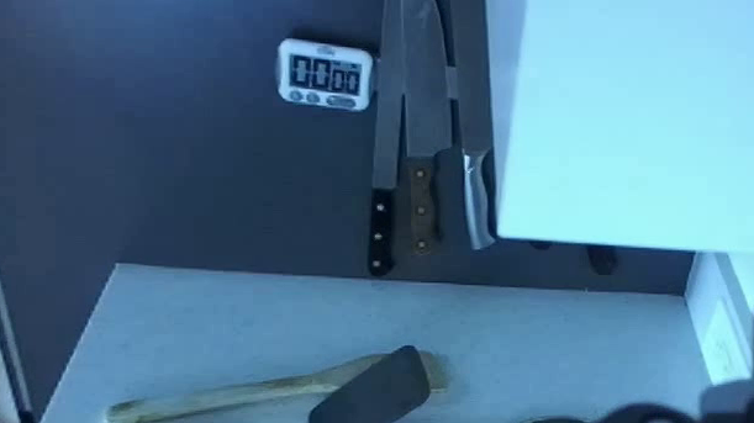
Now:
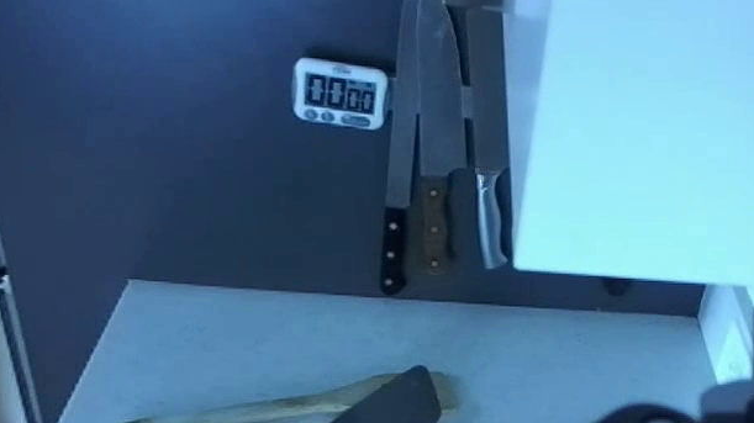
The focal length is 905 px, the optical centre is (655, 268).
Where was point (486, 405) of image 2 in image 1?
[475, 384]
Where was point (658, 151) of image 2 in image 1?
[636, 119]
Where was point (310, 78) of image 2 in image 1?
[294, 59]
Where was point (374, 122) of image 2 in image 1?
[359, 103]
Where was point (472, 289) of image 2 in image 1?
[459, 270]
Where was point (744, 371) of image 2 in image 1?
[735, 357]
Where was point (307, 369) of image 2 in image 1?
[297, 350]
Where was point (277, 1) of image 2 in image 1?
out of view
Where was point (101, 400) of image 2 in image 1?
[91, 383]
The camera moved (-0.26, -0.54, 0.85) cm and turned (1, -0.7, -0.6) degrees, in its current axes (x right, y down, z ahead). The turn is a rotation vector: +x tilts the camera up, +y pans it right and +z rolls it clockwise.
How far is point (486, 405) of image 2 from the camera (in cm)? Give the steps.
Match in image 1: (475, 384)
Lens distortion: small
Without the rotation = (475, 384) rotated by (-1, 0.7, 0.6) degrees = (485, 398)
Shift in y = 398 - 405 = -7 px, too small to triangulate
Depth ≈ 92.9 cm
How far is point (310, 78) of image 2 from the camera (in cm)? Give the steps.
Match in image 1: (294, 59)
Lens distortion: small
Without the rotation = (294, 59) rotated by (-1, 0.7, 0.6) degrees = (310, 73)
Shift in y = 73 - 78 = -5 px, too small to triangulate
Depth ≈ 87.2 cm
